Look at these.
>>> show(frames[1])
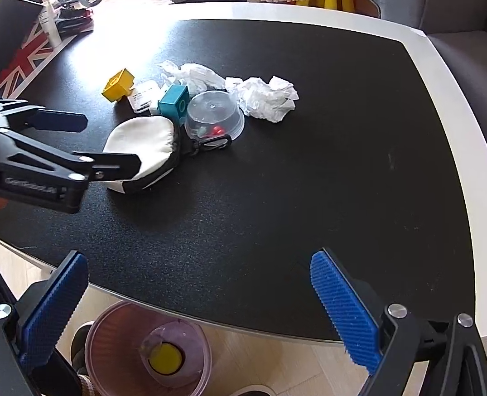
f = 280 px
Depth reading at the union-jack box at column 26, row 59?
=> Approximately 35.6 centimeters.
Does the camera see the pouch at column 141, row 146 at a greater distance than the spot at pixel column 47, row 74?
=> No.
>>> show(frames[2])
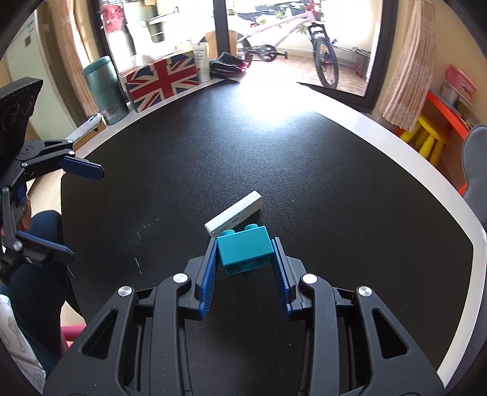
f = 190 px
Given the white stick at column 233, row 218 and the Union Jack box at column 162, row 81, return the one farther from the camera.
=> I'd go with the Union Jack box.
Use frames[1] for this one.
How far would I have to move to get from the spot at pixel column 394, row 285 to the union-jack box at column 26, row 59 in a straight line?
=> 63.7 centimeters or so.
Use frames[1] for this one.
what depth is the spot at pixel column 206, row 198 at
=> It's roughly 23.2 centimeters from the lens.
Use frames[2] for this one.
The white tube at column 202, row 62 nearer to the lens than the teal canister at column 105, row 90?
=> No.
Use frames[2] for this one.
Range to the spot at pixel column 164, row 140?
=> About 26.2 centimeters from the camera.
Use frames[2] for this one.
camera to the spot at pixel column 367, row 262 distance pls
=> About 14.4 centimeters from the camera.
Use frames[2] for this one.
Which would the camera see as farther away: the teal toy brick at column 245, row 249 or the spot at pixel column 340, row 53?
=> Looks like the spot at pixel column 340, row 53.
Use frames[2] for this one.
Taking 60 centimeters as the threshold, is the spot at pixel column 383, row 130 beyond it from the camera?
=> No.
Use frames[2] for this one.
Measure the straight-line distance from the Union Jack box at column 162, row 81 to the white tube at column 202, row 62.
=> It's about 10.7 centimeters.
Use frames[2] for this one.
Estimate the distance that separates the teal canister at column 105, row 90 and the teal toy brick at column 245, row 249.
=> About 41.8 centimeters.
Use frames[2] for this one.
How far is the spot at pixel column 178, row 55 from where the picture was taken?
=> Around 30.0 centimeters.
